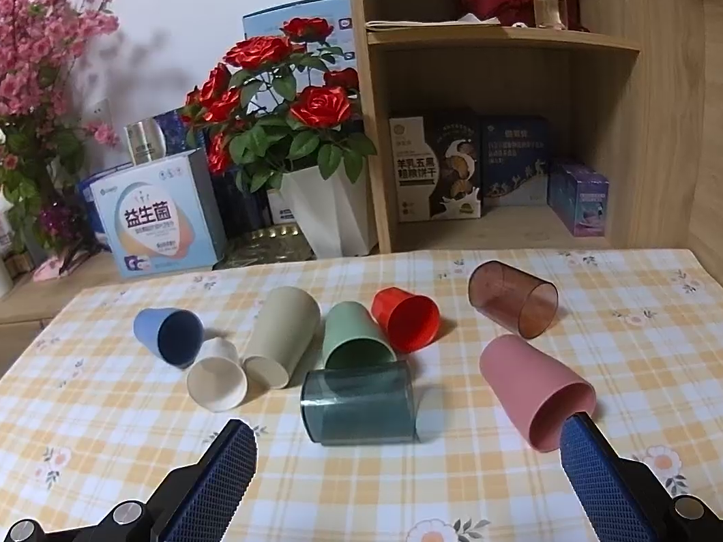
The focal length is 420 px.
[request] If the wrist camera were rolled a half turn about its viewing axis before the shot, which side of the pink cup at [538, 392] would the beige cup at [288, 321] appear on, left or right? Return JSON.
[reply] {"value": "right"}
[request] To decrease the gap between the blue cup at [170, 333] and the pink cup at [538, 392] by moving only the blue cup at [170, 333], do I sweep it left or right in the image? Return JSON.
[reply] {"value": "right"}
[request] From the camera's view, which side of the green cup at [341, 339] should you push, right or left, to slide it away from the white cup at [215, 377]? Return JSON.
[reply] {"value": "left"}
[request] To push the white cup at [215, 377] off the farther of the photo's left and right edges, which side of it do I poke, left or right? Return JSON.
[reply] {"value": "left"}
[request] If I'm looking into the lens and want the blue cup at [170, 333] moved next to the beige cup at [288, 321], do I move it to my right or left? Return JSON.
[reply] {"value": "left"}
